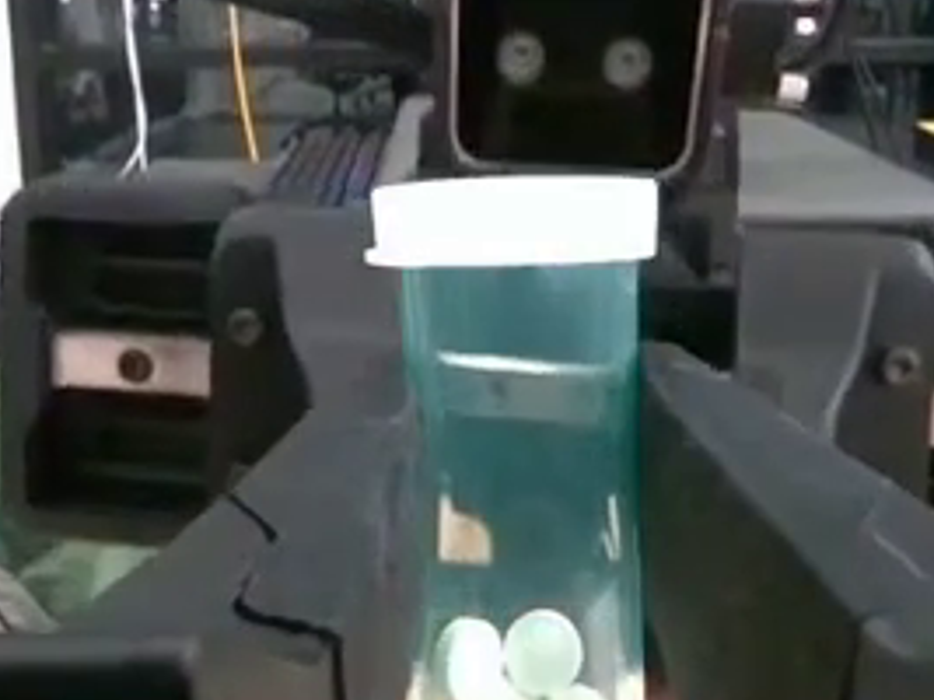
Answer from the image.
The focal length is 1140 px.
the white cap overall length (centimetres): 2.4
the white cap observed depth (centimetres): 9.8
